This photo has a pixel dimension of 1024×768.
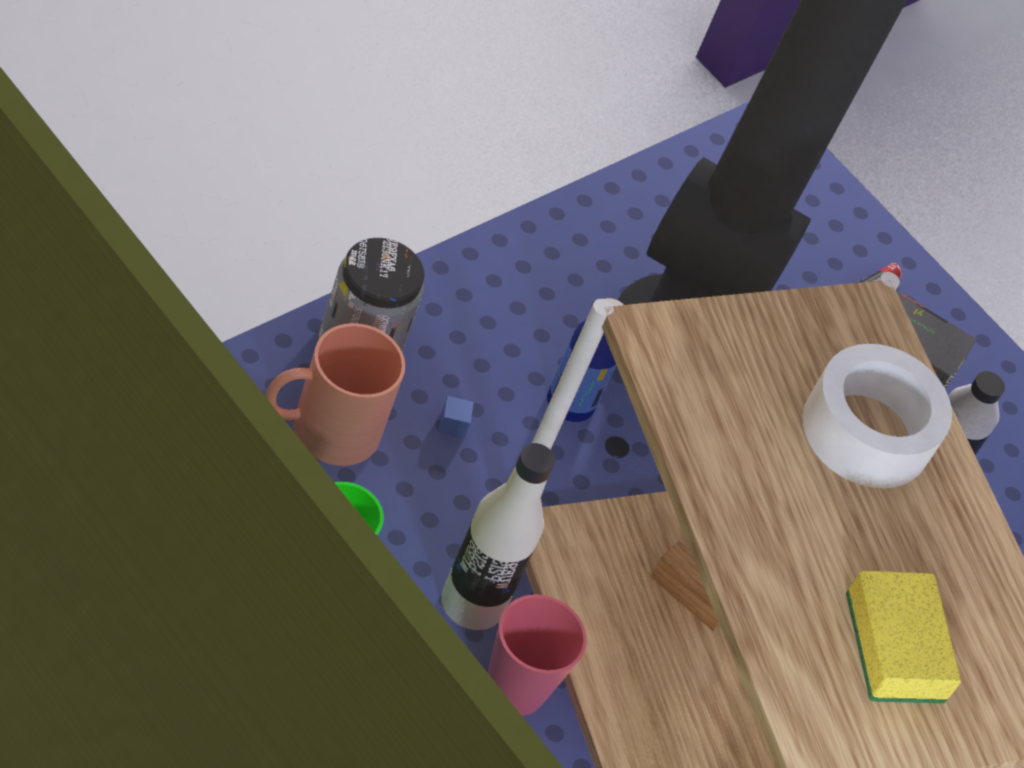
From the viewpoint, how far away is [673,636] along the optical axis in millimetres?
2186

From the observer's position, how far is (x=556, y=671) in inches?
80.14

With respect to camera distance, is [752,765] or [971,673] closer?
[971,673]

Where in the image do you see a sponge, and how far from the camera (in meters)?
(902, 637), 1.818 meters

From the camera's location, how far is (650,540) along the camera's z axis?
2244mm

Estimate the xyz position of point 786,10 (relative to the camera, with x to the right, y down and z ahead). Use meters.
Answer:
(0.406, -0.552, 3.538)

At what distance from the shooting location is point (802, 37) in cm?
210.7

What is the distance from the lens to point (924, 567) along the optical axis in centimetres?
190.7

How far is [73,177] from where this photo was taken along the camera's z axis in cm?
159.7

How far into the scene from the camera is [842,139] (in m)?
3.61

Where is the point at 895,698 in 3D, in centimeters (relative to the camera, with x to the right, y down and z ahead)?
(29.1, 23.9, 181.7)

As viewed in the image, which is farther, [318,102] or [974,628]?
[318,102]

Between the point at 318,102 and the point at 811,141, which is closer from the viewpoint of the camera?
the point at 811,141

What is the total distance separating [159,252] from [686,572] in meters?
1.20

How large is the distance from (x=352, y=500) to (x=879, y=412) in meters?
0.47

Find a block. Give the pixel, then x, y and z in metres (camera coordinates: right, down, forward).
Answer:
(685, 583), at (0.159, 0.182, 2.188)

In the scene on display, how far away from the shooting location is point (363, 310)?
221.3cm

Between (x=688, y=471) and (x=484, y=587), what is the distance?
0.28m

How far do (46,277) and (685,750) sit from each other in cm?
76.7
